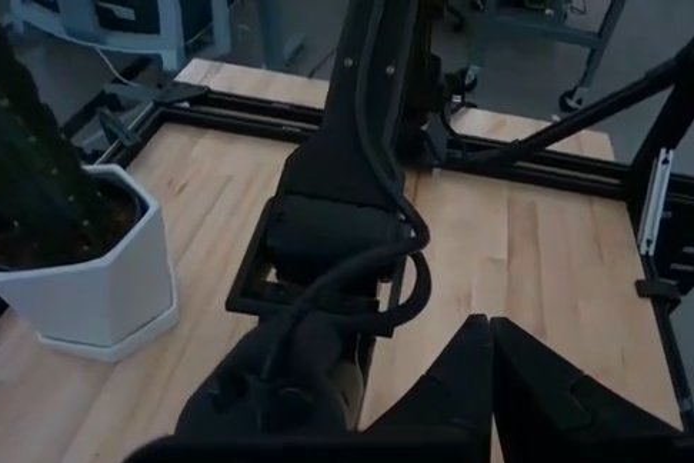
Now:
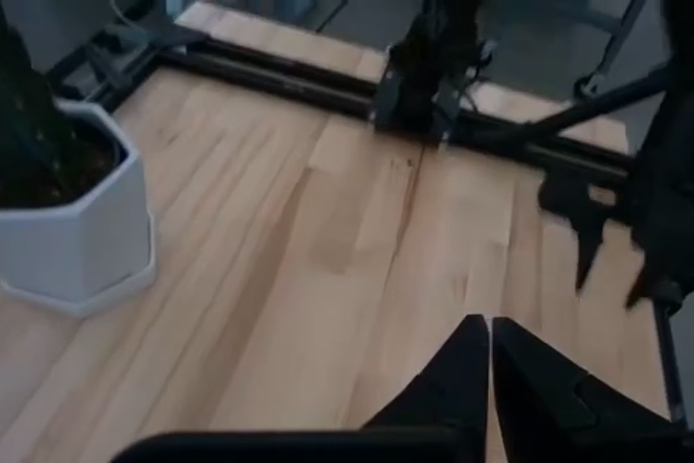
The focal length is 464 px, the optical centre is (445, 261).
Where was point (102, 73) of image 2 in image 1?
[114, 133]
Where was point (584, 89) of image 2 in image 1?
[570, 102]
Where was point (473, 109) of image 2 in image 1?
[461, 133]
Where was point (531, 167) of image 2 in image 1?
[522, 184]
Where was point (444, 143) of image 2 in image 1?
[437, 168]
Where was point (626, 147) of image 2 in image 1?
[612, 155]
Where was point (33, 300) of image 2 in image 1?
[67, 350]
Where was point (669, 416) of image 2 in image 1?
[672, 410]
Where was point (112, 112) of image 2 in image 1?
[126, 168]
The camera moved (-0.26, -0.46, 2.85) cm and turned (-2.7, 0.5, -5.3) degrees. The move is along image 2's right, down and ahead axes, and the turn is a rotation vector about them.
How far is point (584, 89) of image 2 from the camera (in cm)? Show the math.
Same point in image 1: (570, 102)
Lens distortion: small
Without the rotation = (570, 102) rotated by (2.7, -0.5, 5.3) degrees = (583, 90)
Disparity in x = 583 - 584 = -1 px, too small to triangulate
Estimated depth ~ 246.1 cm
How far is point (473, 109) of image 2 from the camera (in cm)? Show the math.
Same point in image 1: (461, 133)
Lens distortion: small
Without the rotation = (461, 133) rotated by (2.7, -0.5, 5.3) degrees = (470, 111)
Disparity in x = 470 - 473 = -3 px, too small to triangulate
Estimated depth ~ 73.2 cm
